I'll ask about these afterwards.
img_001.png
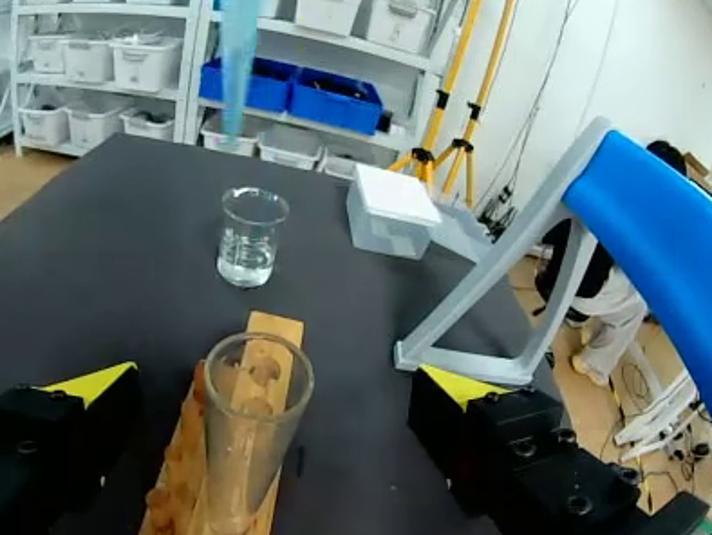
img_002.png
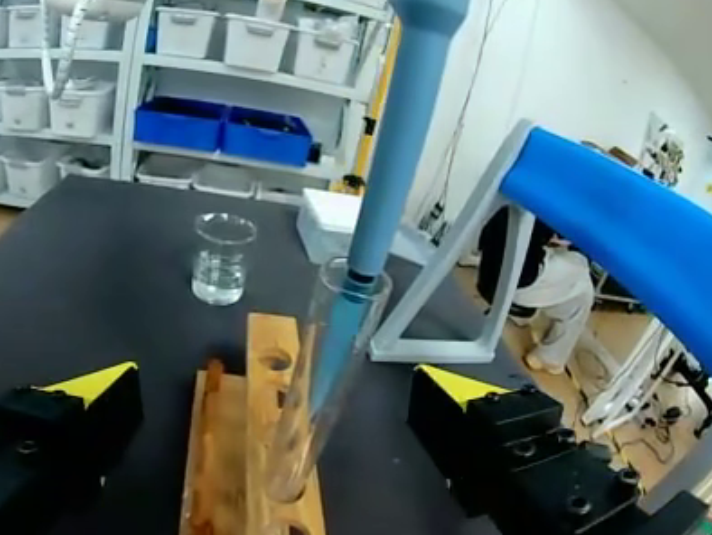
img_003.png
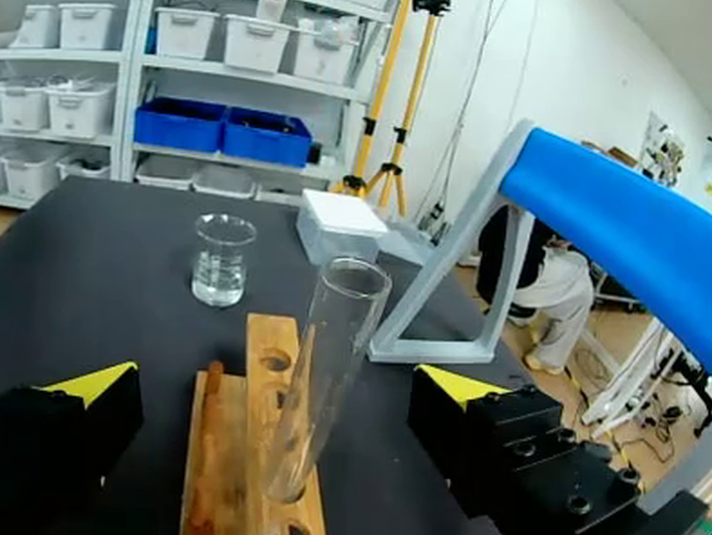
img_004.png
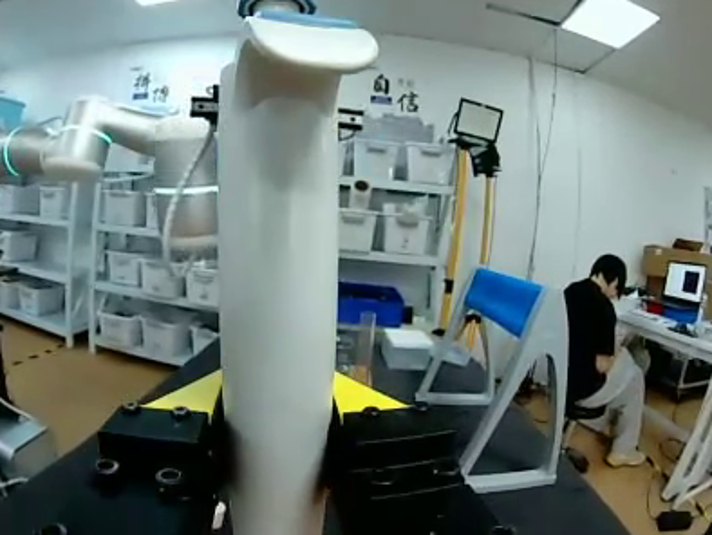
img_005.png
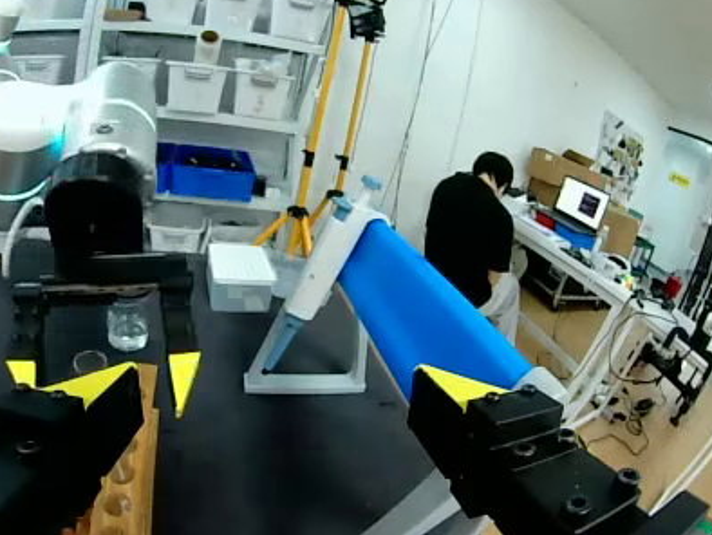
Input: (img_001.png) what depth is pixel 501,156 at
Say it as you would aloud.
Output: Ninety-three inches
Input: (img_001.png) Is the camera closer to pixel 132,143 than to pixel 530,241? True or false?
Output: False
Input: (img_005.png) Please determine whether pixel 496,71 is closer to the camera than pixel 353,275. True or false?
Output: False
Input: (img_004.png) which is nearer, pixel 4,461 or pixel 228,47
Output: Pixel 4,461
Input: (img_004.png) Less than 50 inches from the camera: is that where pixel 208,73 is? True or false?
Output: False
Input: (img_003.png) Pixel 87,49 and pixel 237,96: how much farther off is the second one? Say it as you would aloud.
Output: Thirty-one inches
